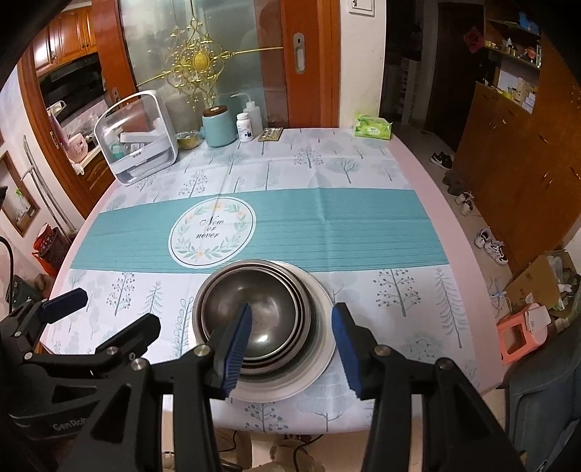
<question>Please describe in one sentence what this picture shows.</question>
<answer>A black robotic gripper is positioned over a table with a patterned covering, on which nested metal bowls rest on a pale round plate, with household items and wooden cabinets in the surrounding room.</answer>
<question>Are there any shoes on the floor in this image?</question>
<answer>Yes, there are shoes on the floor at the right side.</answer>
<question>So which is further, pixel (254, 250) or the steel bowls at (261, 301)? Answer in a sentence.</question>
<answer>Pixel (254, 250) sits farther back.</answer>
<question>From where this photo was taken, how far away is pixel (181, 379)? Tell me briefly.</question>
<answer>About 6.5 cm from the camera.</answer>
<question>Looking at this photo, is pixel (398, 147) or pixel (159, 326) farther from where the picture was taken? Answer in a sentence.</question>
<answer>Pixel (398, 147) is deeper.</answer>
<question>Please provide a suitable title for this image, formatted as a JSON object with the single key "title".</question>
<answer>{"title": "Robotic Gripper Above Nested Metal Bowls on a Dining Table"}</answer>
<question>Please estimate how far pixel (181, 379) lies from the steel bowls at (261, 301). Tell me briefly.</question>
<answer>19.7 cm</answer>
